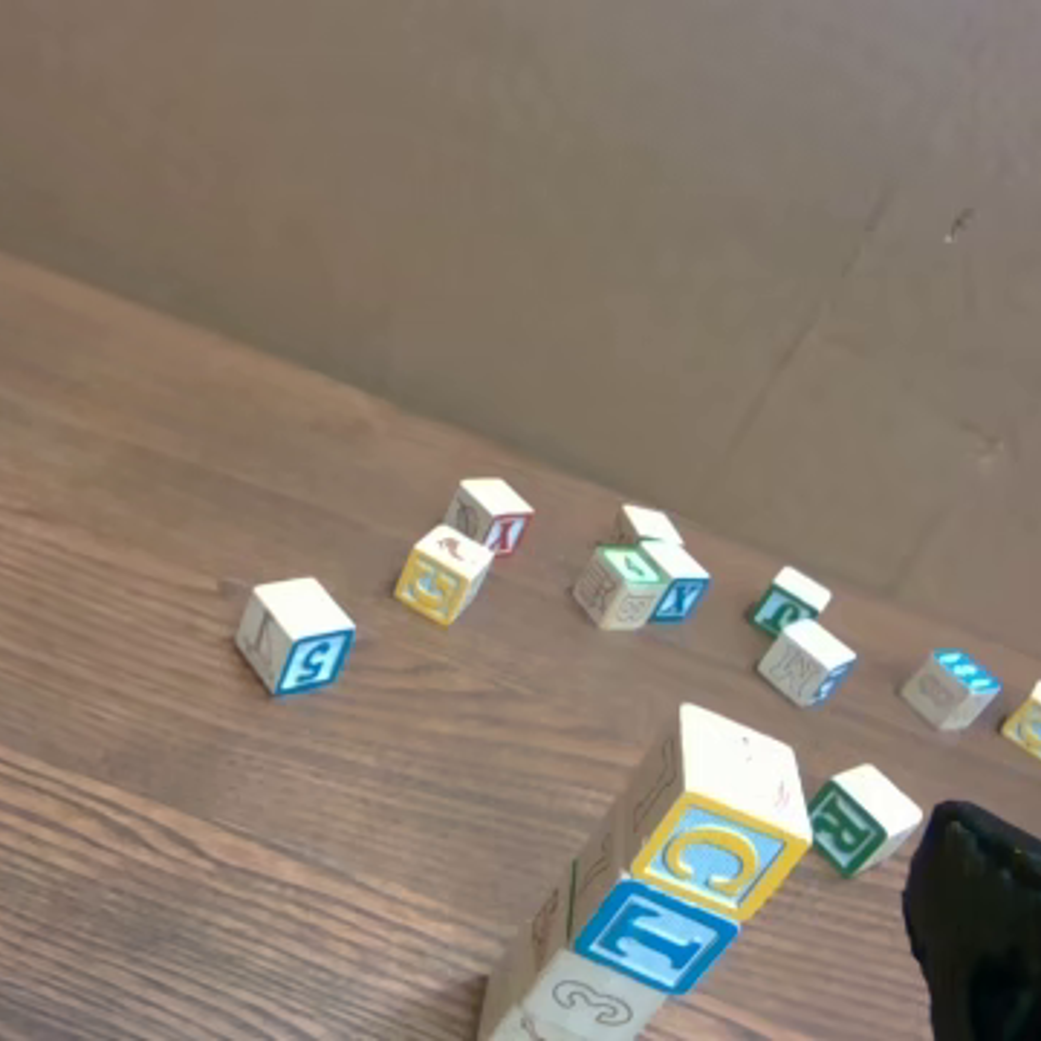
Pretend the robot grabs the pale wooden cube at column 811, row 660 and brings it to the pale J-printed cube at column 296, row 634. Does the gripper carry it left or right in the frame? left
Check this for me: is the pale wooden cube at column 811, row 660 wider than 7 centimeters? No.
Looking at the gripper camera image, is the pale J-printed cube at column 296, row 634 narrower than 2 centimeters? No.
